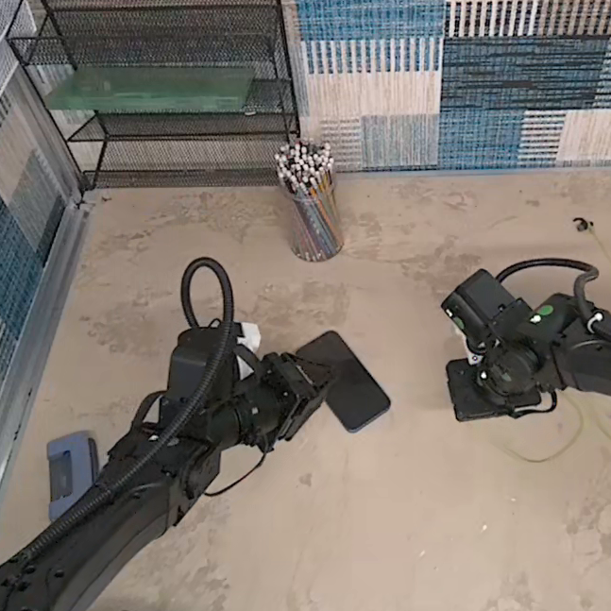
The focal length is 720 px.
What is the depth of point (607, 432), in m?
0.942
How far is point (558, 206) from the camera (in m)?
1.194
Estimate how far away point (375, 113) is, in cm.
117.8
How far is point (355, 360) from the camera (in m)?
0.999
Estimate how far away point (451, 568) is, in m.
0.834
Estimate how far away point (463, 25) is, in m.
1.062
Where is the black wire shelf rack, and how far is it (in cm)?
(150, 78), 108.9 cm
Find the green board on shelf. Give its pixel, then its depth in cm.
(101, 90), 99.6 cm
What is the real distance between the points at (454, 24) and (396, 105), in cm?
17.2
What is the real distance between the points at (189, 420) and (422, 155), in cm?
74.4
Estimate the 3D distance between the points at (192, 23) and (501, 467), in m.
0.755
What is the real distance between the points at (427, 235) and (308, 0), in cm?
40.1
